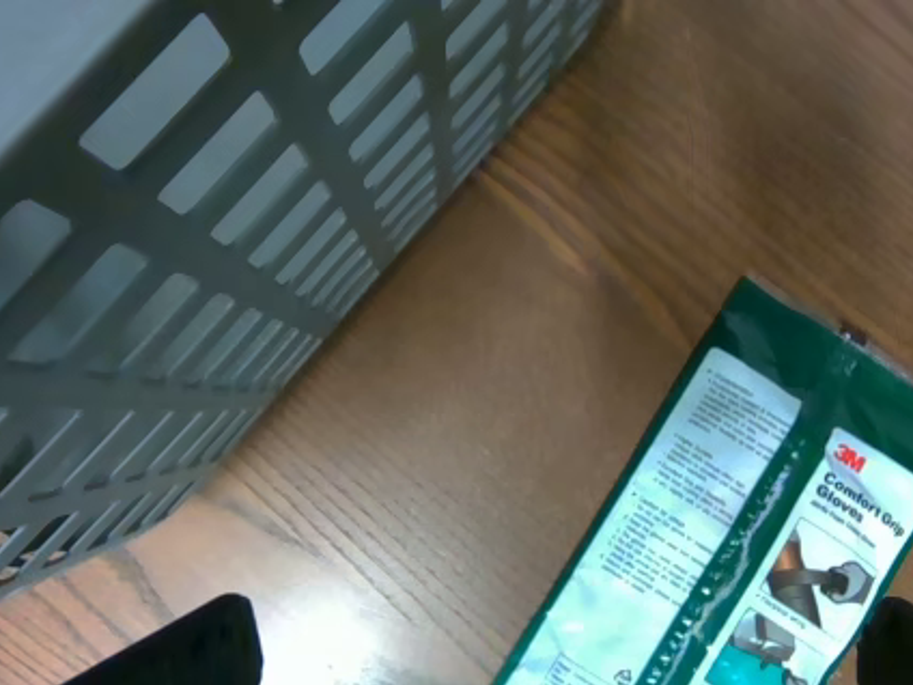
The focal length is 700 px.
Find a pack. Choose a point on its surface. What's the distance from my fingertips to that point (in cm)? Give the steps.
Where the fingertips would meet: pixel (548, 636), depth ≈ 9.5 cm
Pack: pixel (776, 494), depth ≈ 33.1 cm
Ahead = object depth - fingertip depth = 33.1 - 9.5 = 23.6 cm
Right of the fingertips ≈ 10.5 cm
Down from the fingertips ≈ 1.6 cm
Straight-line distance = sqrt(ahead^2 + right^2 + down^2) = sqrt(23.6^2 + 10.5^2 + 1.6^2) = 25.9 cm
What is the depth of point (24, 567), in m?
0.198
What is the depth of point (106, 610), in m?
0.320
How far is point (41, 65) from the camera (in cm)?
8.6
